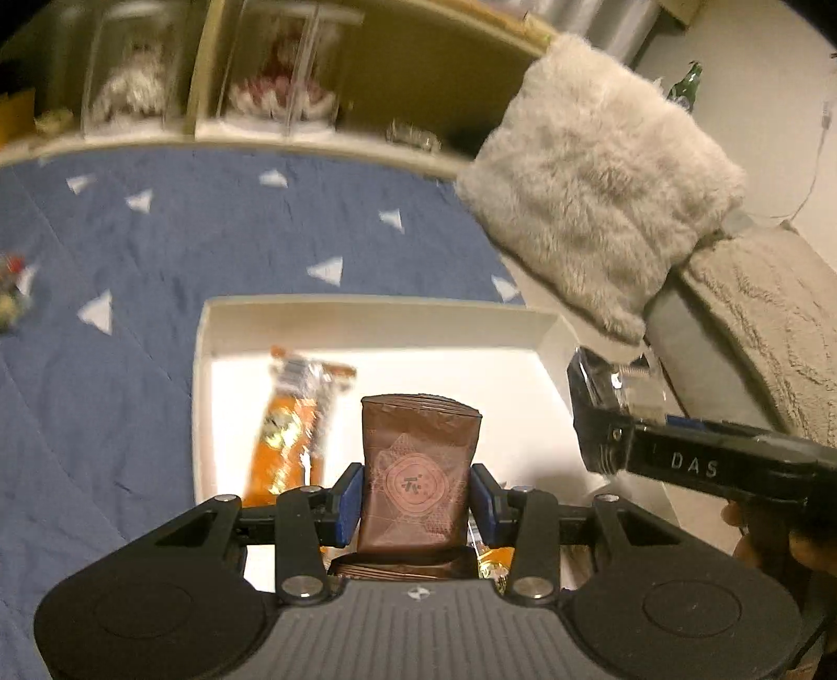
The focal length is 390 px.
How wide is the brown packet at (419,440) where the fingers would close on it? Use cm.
3.7
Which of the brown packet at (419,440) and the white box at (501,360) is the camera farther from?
white box
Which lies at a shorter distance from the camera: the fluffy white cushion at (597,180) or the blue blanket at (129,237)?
blue blanket
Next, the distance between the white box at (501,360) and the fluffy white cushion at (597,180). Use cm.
28.1
